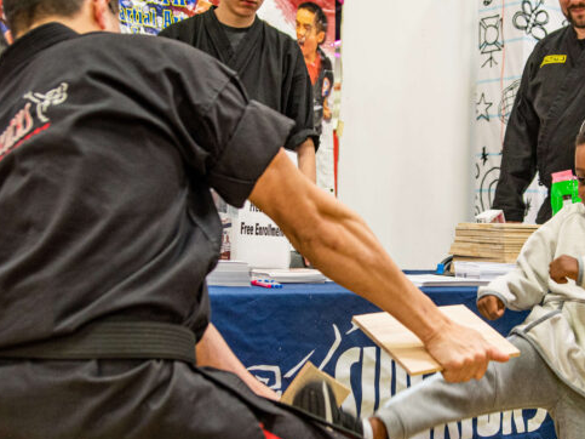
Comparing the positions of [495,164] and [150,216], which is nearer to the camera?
[150,216]

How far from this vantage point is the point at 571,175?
2.89m

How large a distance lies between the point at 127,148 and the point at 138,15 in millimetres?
2787

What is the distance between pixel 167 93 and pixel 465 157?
357cm

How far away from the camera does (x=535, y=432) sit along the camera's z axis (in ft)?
8.08

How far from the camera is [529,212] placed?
171 inches

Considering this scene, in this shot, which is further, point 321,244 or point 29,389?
point 321,244

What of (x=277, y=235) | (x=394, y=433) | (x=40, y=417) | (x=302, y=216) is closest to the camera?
(x=40, y=417)

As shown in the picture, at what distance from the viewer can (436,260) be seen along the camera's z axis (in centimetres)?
459

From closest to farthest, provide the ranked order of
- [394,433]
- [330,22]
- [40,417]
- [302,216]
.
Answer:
[40,417] → [302,216] → [394,433] → [330,22]

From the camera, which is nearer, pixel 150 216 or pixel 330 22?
pixel 150 216

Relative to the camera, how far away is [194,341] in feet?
4.19

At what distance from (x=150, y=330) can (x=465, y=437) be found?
4.65ft

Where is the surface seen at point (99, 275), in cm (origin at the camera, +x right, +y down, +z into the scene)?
(-25, 8, 117)

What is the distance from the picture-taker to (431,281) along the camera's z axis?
2.47 meters

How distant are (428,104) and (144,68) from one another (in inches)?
135

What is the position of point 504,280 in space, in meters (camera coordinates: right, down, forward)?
(0.57, 0.16, 2.25)

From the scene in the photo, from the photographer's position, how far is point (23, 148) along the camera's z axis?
4.02 ft

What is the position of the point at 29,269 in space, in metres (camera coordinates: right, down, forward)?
(-0.34, 0.07, 1.18)

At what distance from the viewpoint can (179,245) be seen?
127 cm

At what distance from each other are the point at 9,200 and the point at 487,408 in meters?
1.34

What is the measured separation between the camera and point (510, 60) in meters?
4.34

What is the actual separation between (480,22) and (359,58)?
775 millimetres
